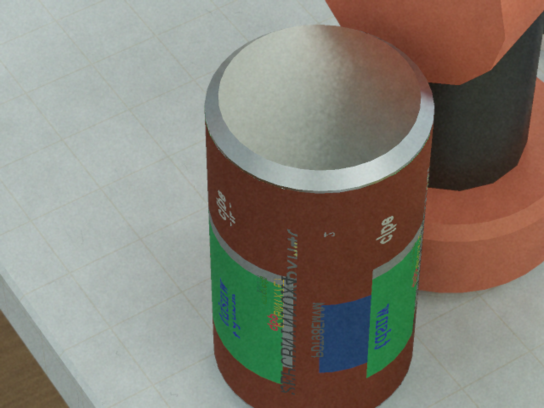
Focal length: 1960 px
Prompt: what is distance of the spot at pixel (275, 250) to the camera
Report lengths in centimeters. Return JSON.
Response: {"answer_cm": 56.5}

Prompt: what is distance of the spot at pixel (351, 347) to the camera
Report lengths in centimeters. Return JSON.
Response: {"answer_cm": 59.9}

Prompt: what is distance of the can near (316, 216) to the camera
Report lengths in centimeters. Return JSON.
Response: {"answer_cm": 55.0}

